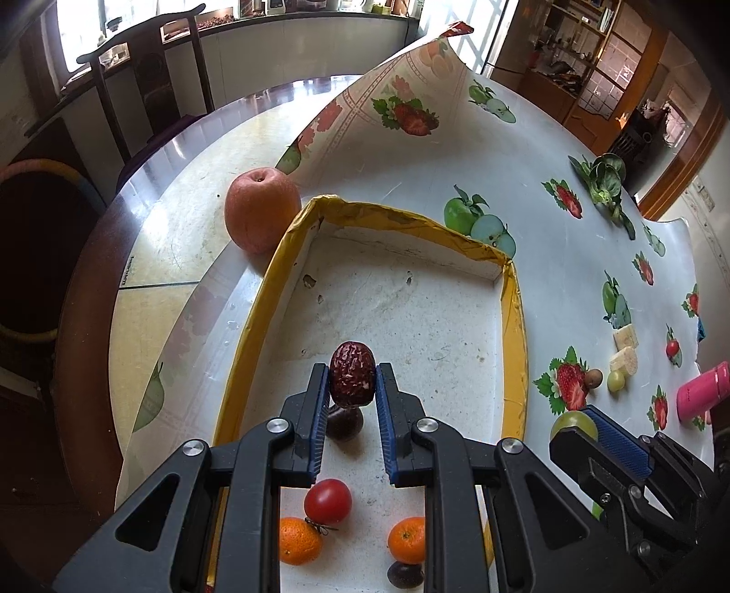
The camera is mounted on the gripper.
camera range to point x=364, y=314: 22.2 cm
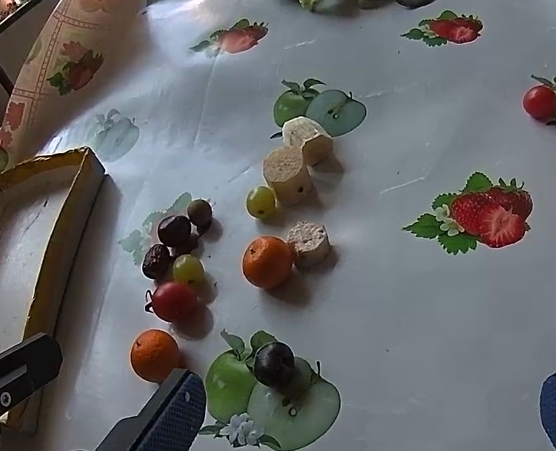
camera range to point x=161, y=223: 34.8 cm
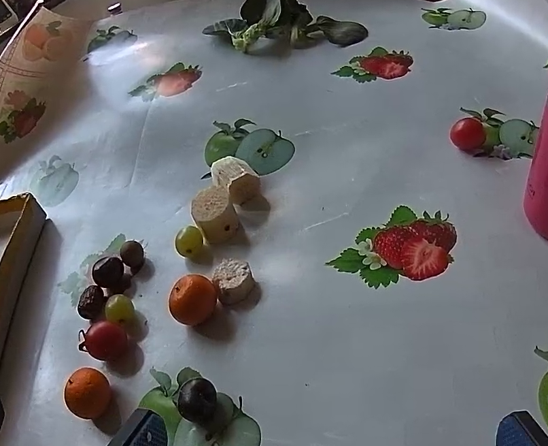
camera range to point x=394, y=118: 39.8 cm
